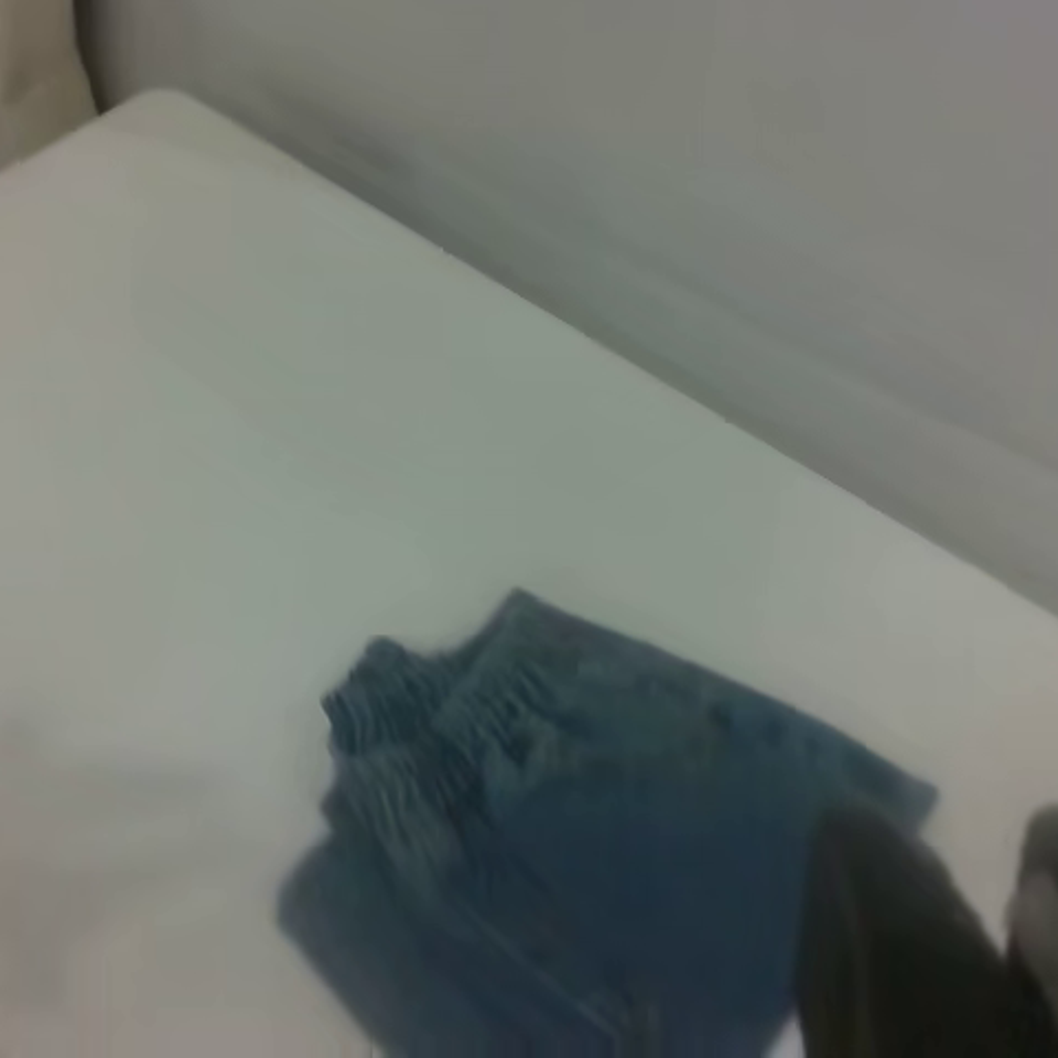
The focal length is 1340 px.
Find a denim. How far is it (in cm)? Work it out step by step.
Pixel: (558, 869)
Edge pixels: (338, 771), (790, 965)
Apparent size = √((790 − 338)² + (965 − 771)²) = 492 px
Real size ≈ 24.2 cm
Distance = focal length × real size ÷ apparent size = 1340 × 24.2 ÷ 492 = 65.9 cm
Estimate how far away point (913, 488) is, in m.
0.878
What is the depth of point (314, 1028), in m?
0.645
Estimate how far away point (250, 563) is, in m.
0.817
